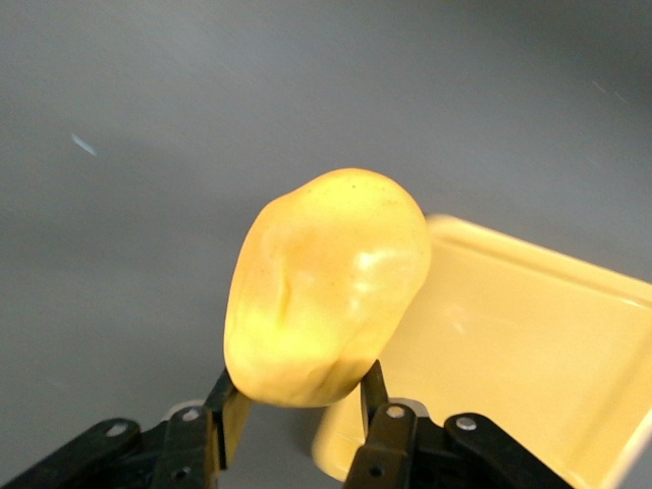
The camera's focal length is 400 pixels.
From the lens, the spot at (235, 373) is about 0.126 m away.
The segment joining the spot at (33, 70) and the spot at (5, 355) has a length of 0.218 m.
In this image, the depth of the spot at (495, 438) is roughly 0.102 m.
